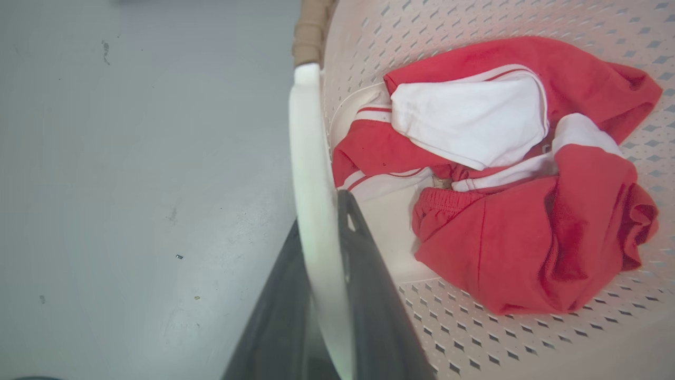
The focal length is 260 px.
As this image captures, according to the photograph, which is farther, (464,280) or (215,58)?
(215,58)

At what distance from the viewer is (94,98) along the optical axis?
43.1 centimetres

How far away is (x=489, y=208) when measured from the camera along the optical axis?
24.6 cm

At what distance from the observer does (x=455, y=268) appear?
0.26 metres

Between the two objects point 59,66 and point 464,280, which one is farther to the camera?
point 59,66

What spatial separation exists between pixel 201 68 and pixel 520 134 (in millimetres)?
477

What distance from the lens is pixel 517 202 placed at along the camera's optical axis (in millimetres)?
237

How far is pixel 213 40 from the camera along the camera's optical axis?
44.3 centimetres

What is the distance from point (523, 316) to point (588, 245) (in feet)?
0.27

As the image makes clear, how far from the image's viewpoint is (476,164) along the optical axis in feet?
0.85

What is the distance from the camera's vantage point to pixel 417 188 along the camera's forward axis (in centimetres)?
30.5

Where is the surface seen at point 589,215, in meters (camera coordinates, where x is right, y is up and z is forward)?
(0.214, -0.029, 0.209)

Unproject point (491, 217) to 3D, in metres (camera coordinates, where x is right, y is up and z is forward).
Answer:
(0.147, -0.034, 0.243)

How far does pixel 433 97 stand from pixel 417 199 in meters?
0.12

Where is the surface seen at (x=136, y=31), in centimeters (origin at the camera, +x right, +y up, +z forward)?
(-35.2, 26.4, 43.8)

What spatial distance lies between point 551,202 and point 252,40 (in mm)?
483

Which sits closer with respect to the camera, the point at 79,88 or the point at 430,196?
the point at 430,196

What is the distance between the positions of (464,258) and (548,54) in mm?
221

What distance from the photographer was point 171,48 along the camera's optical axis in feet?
1.45

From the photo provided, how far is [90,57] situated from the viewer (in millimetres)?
434

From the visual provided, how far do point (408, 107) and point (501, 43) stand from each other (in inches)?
4.71
